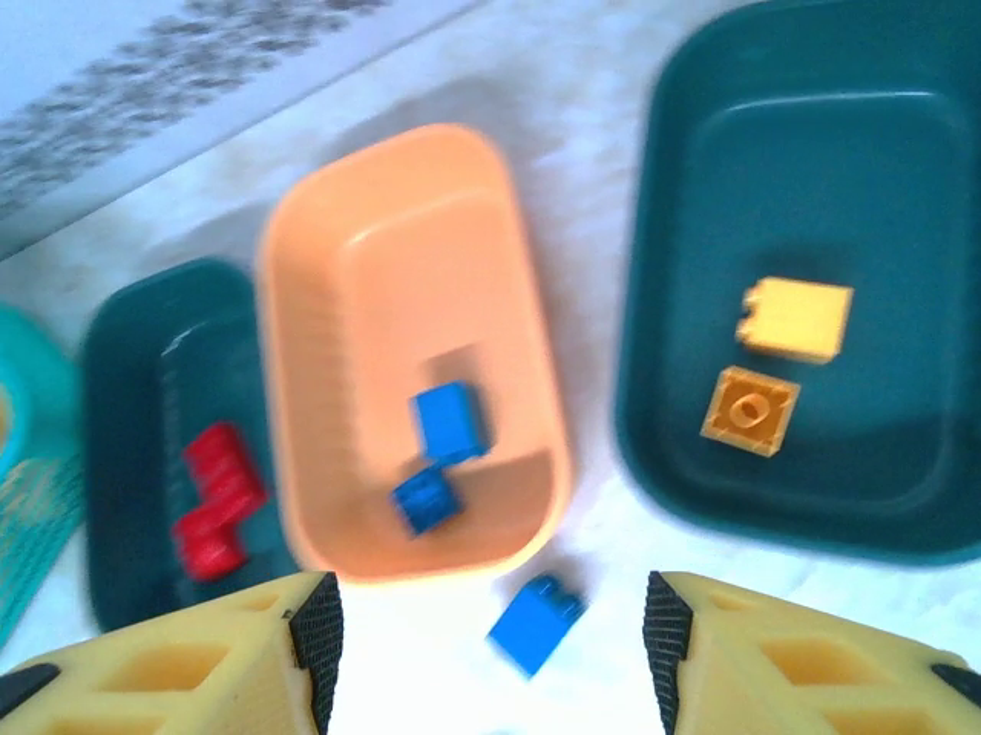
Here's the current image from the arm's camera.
**Looking at this image, is the yellow brick located at 799,317 placed to the right or the left of the blue lego located at 540,616?**
Right.

**Horizontally in the image, is the blue brick located at 426,501 on the left or the right of the yellow brick located at 799,317?**
Left.

**Would the gripper's fingertips stop short of the blue lego located at 540,616 on a forward move of 40 cm?**
No.

**On the screen, to get to the yellow brick located at 799,317, which vertical direction does the blue lego located at 540,616 need to take?**
Up.

